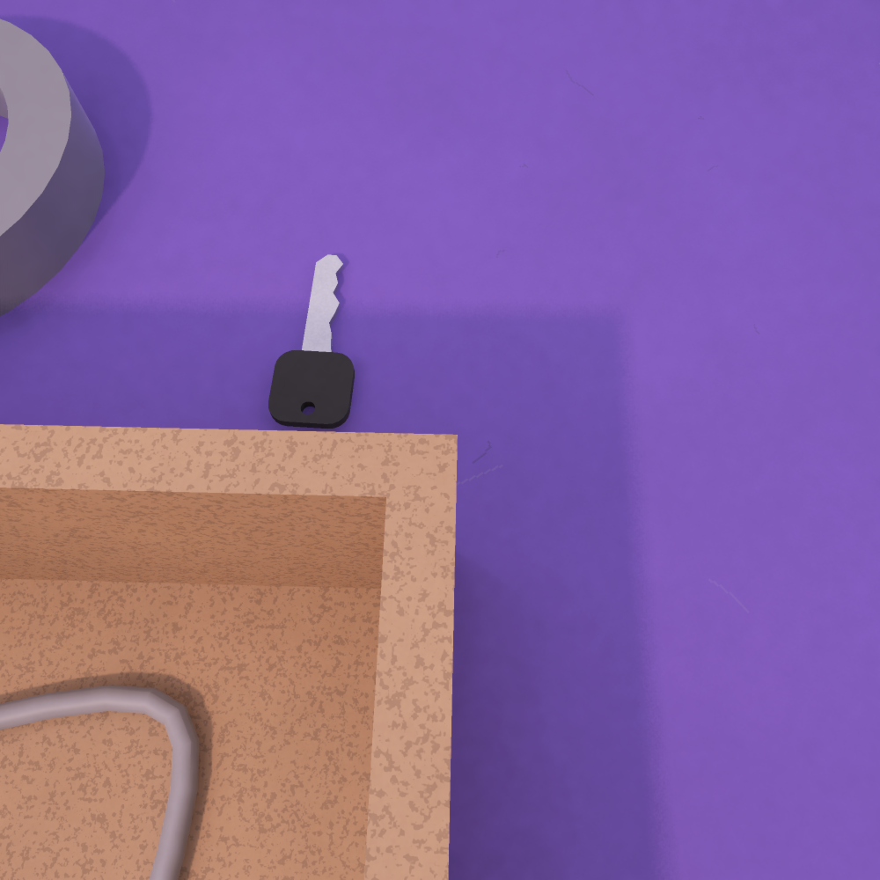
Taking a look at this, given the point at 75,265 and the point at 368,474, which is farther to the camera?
the point at 75,265

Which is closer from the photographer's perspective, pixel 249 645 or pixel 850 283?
pixel 249 645

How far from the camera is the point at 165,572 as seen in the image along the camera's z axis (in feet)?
0.592

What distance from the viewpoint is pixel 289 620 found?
18.8 cm

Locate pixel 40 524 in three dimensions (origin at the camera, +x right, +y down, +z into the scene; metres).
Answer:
(-0.077, 0.016, 0.146)

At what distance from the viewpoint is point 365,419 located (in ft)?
0.697

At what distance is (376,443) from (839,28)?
25.6 cm

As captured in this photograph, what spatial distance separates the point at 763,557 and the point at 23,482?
169mm

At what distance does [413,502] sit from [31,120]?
0.611 ft

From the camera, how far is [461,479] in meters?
0.205

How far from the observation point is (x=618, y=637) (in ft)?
0.618

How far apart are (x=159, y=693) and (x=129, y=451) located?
76mm

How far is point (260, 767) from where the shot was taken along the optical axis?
17.5 centimetres

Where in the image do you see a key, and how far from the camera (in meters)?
[315, 363], 0.216 meters

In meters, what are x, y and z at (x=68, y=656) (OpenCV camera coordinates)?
(-0.090, 0.053, 0.185)

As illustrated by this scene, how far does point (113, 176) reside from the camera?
0.247 meters

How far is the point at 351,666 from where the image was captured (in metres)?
0.183
